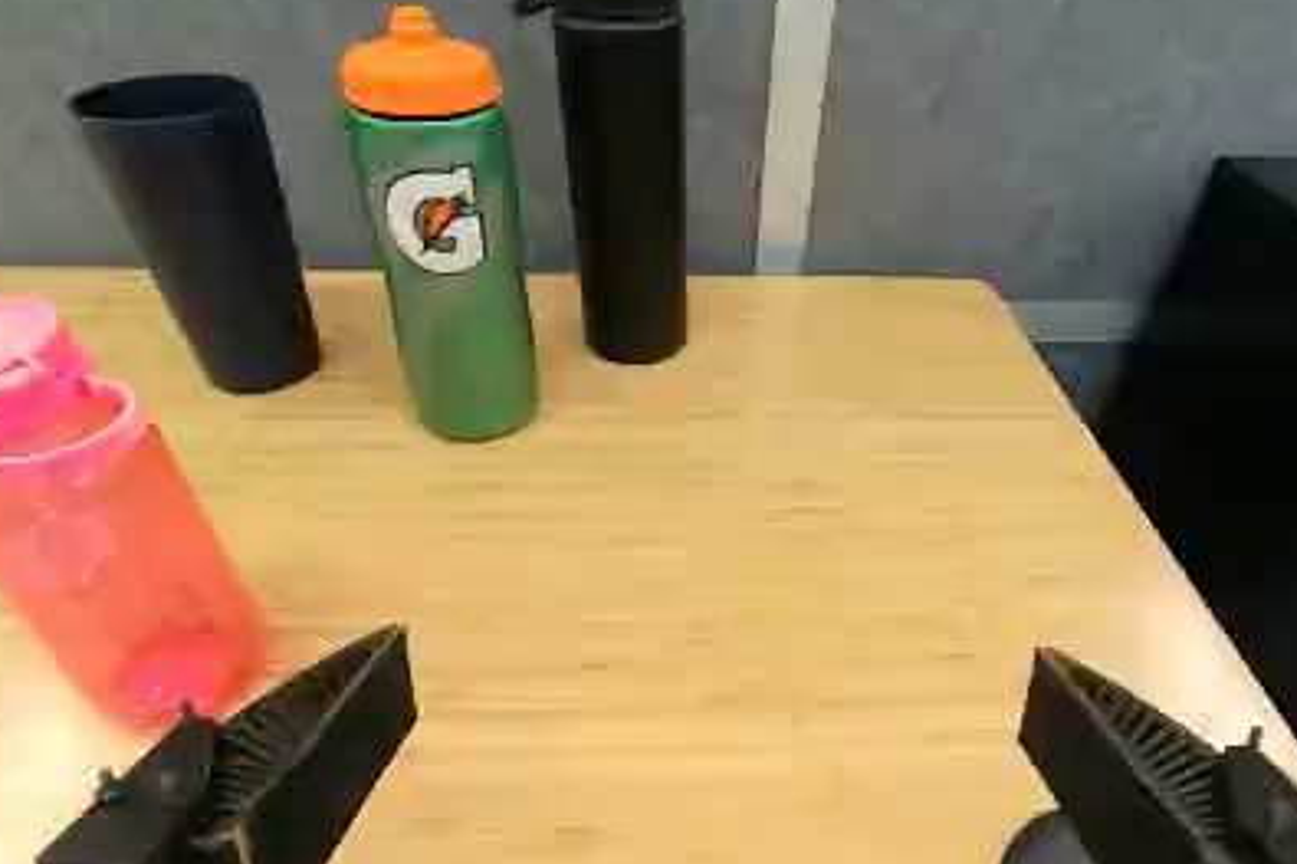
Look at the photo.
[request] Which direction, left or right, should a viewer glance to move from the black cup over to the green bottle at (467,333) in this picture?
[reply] right
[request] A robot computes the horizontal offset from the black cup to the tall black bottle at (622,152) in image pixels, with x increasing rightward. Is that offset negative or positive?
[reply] positive
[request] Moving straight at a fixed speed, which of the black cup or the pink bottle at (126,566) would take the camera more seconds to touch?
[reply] the black cup
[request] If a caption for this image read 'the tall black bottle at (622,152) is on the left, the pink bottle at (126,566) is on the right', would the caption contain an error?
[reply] yes
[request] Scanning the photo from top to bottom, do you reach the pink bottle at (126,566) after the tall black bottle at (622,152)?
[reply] yes
